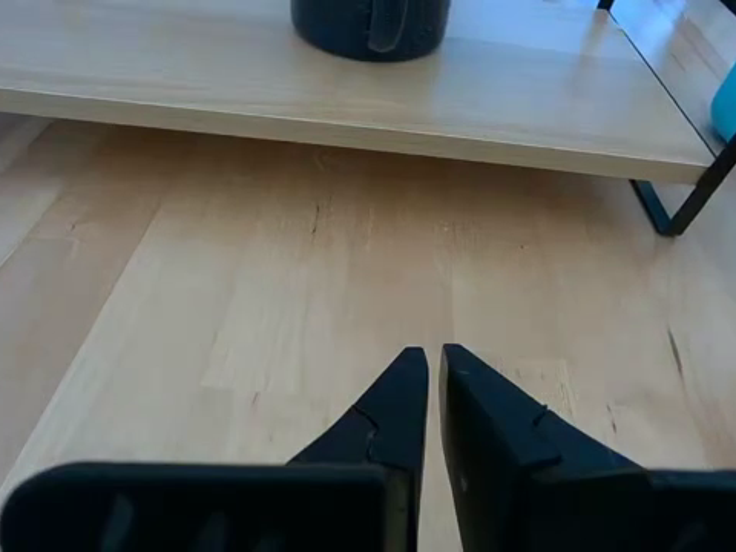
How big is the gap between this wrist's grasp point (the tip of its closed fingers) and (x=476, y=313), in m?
0.107

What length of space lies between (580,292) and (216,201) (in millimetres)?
177

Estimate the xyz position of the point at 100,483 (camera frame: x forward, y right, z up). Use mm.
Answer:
(36, -19, -15)

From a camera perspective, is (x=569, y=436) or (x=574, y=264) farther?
(x=574, y=264)

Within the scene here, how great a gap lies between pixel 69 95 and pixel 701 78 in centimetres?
44.2

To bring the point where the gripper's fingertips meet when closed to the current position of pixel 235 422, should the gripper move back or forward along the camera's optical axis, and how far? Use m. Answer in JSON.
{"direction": "forward", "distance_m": 0.061}

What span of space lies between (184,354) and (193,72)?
0.445ft

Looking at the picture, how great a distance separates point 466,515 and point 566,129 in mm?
204

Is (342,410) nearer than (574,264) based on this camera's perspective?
Yes

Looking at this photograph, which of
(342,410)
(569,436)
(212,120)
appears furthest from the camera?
(212,120)

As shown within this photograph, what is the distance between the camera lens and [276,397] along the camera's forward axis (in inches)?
6.98

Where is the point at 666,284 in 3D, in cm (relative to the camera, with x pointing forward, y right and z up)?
(23.4, 14.5, -0.4)

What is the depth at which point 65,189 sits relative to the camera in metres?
0.239

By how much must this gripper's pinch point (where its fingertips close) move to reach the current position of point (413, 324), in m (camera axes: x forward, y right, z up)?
(0.095, 0.004, 0.000)

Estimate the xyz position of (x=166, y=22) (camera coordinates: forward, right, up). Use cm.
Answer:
(26.9, -10.8, 13.6)

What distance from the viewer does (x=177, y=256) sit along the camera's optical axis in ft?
0.712

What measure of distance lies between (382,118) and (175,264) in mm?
111

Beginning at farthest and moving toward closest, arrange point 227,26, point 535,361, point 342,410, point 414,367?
point 227,26 > point 535,361 > point 342,410 > point 414,367

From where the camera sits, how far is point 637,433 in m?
0.179

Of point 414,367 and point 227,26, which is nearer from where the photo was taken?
point 414,367

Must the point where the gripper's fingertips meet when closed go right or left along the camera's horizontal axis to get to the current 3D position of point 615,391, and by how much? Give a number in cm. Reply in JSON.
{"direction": "right", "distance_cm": 8.3}

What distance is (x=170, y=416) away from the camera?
0.169 metres

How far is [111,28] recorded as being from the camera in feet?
0.849

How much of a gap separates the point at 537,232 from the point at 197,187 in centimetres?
17.2

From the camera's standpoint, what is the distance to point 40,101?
8.57 inches

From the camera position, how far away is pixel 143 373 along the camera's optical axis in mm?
179

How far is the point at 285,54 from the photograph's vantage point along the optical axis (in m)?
0.257
